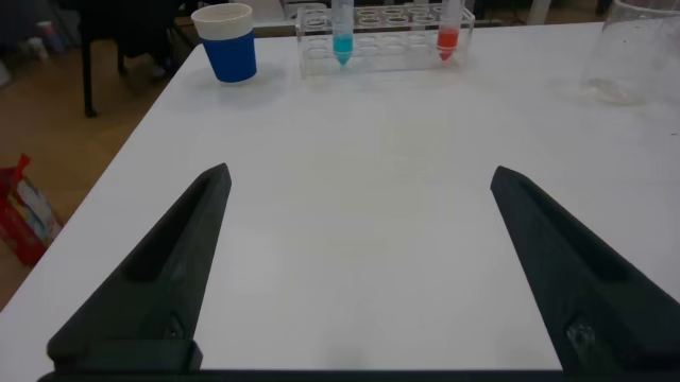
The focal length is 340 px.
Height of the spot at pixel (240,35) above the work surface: 6.8 centimeters.
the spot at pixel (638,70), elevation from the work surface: 4.3 centimeters.
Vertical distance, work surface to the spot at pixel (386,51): 1.7 centimeters.
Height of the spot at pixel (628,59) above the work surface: 5.4 centimeters.
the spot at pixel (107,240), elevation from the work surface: 0.0 centimeters.
